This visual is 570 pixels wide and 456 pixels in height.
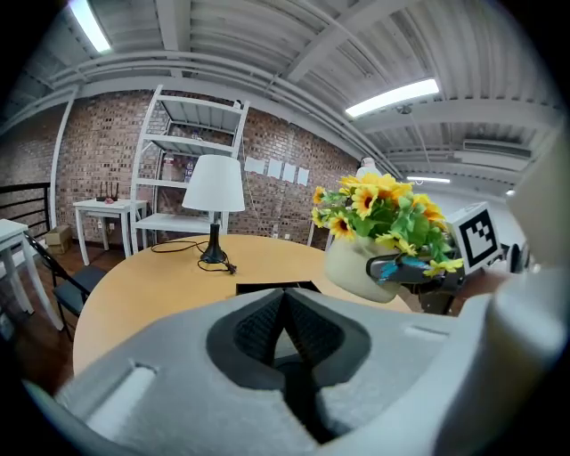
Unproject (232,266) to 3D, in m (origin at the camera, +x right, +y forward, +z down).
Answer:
(-0.169, 0.410, 0.131)

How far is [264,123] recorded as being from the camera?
177.6 centimetres

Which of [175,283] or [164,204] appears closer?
[175,283]

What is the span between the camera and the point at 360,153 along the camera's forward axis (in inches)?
113.85

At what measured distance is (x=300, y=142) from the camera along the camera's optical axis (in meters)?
2.133

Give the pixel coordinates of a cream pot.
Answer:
(362, 267)

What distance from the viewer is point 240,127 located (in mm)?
1132

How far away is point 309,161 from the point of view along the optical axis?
2.306 m

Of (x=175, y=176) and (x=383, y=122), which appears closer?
(x=175, y=176)

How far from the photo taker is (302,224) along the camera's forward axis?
8.405 ft

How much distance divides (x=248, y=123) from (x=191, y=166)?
1170 millimetres

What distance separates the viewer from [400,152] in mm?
2598

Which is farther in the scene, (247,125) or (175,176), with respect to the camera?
(247,125)

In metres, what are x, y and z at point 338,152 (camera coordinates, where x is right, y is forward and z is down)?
(1.160, 2.573, -1.596)

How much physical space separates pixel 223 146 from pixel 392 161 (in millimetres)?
4252

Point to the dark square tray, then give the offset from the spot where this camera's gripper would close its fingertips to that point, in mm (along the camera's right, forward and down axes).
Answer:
(252,288), offset (-96, 231, 114)

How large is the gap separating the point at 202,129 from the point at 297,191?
1752 millimetres

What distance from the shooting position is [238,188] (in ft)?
1.358

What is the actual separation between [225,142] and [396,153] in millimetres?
4011
